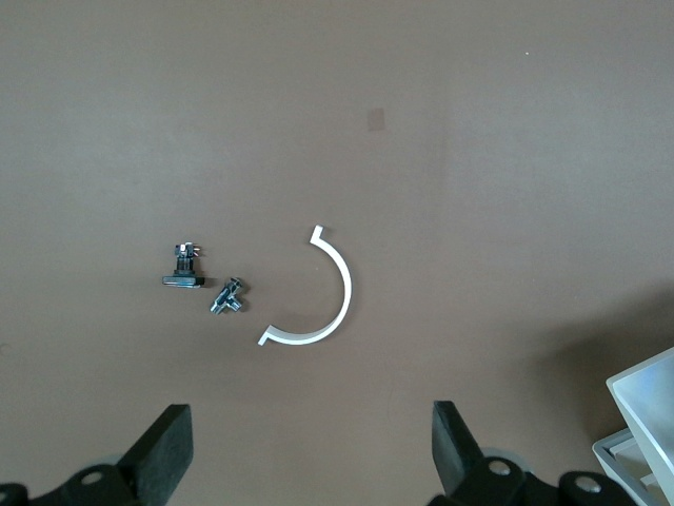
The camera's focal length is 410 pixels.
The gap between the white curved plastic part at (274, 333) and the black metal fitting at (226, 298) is 5 cm.
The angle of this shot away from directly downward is 9°.
